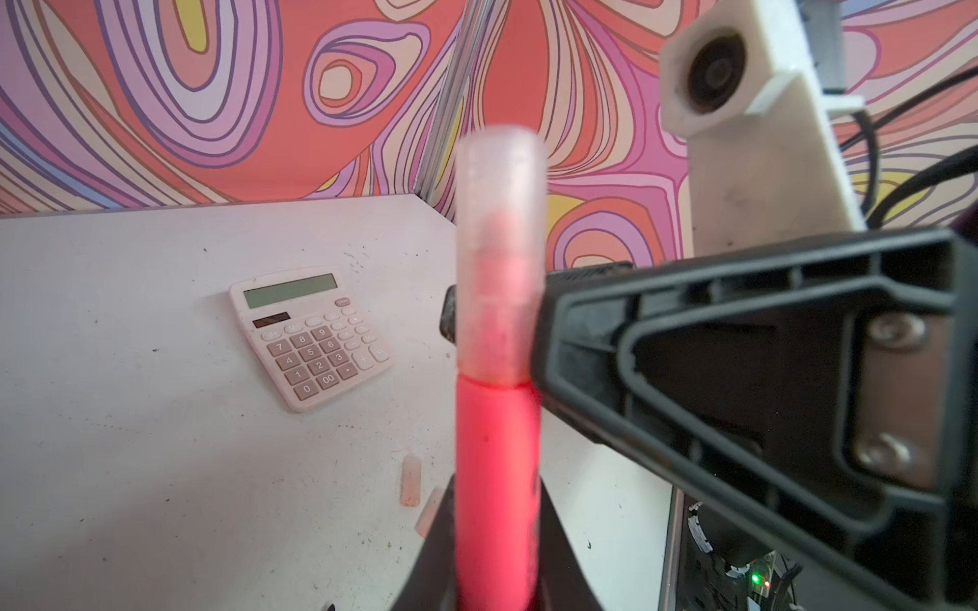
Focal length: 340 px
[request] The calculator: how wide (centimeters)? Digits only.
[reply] 12
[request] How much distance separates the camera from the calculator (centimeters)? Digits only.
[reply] 36
